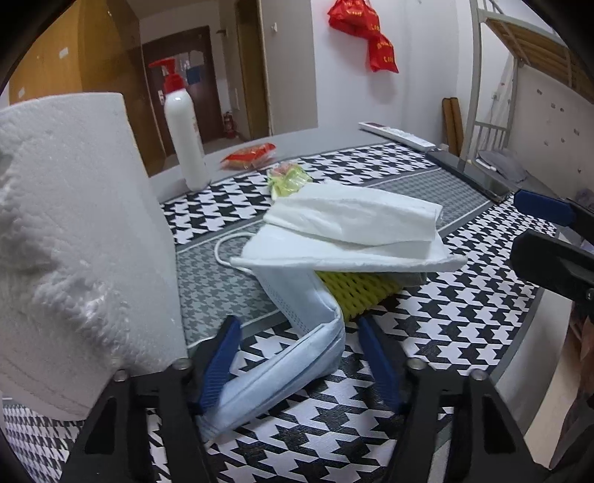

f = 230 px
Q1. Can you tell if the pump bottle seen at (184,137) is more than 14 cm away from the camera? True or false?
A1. True

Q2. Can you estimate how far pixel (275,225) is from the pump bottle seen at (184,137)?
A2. Around 19.4 cm

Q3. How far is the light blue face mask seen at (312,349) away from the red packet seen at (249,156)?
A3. Around 30.1 cm

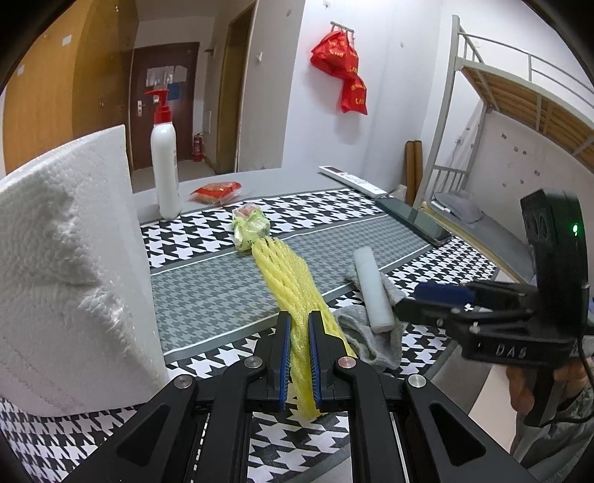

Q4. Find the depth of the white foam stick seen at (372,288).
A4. Around 21.0 cm

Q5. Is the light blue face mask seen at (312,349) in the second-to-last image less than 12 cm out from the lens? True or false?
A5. True

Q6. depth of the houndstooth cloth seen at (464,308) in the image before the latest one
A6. Around 13.7 cm

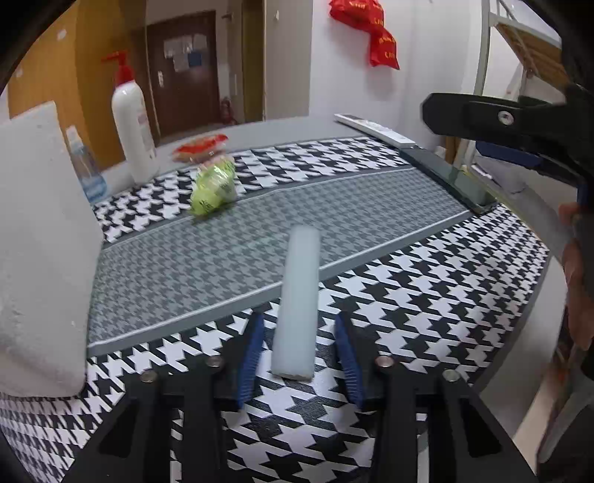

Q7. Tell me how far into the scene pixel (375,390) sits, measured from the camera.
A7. Around 6.1 cm

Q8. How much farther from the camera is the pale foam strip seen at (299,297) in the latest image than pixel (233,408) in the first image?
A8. 5.3 cm

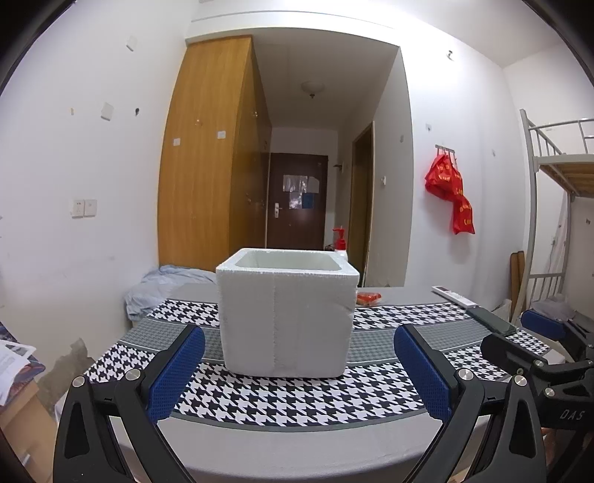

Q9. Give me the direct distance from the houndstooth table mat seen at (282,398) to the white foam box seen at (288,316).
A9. Around 11.3 cm

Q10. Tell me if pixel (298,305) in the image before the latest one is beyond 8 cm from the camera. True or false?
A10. True

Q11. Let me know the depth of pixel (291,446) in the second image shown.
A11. Around 11.3 cm

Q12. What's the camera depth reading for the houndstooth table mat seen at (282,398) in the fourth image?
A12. Around 25.9 cm

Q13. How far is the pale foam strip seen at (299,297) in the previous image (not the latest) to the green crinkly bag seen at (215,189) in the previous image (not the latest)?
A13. Around 12.3 cm

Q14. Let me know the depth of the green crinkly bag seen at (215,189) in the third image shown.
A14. Around 18.4 cm

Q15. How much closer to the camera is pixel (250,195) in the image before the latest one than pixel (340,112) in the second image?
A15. 109.8 cm

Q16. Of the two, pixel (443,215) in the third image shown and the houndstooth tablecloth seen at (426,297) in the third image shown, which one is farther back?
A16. Pixel (443,215) in the third image shown

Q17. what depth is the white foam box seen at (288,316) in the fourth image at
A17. Around 27.8 cm

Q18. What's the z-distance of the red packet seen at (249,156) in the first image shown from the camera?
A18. Around 31.0 cm

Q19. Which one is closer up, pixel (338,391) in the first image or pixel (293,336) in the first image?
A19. Pixel (338,391) in the first image

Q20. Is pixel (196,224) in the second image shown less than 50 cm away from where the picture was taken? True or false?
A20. True

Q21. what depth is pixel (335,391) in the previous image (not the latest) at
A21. Around 10.3 cm

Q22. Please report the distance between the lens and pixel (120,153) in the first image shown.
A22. Around 10.1 cm

